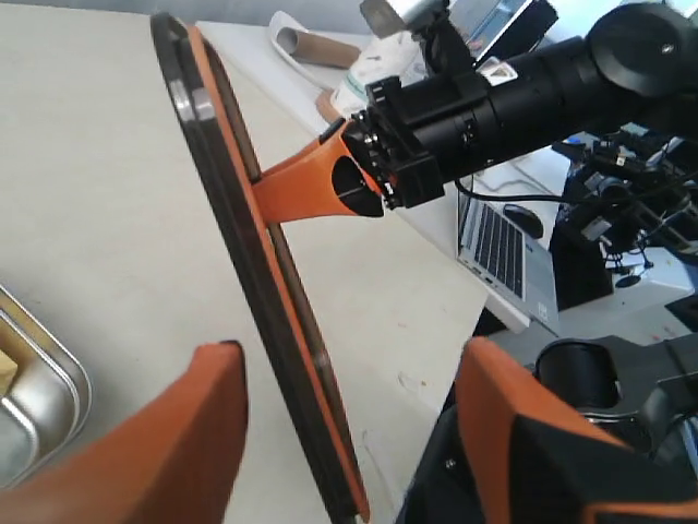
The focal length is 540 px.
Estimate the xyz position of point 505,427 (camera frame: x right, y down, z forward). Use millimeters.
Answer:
(27, 32, 91)

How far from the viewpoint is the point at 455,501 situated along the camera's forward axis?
1.409ft

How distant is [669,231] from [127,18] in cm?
133.8

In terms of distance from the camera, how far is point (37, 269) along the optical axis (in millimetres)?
411

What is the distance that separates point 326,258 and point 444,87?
371mm

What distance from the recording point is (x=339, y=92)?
1010 mm

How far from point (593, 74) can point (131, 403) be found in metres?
0.36

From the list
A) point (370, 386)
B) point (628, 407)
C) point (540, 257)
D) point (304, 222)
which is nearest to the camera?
point (628, 407)

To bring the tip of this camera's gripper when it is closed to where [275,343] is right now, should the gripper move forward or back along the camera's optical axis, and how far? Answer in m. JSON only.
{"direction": "forward", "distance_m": 0.049}

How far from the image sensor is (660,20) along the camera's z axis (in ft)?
0.97

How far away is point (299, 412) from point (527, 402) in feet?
0.33

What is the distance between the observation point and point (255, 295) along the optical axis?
16.4 centimetres

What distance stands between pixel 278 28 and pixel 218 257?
2.259 feet

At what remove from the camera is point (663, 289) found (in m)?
1.49

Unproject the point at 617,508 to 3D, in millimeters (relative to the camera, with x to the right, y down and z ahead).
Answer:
(30, 30, 60)

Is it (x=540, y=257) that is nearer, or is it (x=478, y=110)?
(x=478, y=110)

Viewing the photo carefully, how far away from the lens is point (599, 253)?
1.51m

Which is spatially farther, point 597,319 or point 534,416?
point 597,319

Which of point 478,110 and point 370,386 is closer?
point 478,110

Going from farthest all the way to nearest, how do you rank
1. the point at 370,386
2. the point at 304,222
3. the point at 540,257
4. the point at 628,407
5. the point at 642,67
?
the point at 540,257 → the point at 304,222 → the point at 370,386 → the point at 628,407 → the point at 642,67

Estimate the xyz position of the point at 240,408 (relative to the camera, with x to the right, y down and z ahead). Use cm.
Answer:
(-2.2, 3.5, 11.1)

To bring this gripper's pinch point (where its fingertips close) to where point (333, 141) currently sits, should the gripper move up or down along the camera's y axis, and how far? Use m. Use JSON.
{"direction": "up", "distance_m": 0.085}

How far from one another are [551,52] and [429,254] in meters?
0.52

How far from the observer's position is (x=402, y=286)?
70.5 centimetres

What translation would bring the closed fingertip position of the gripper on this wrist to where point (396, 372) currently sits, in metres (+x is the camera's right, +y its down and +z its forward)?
(0.050, 0.112, 0.451)

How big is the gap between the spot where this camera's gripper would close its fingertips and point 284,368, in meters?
0.06

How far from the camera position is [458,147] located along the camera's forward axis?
30.7 centimetres
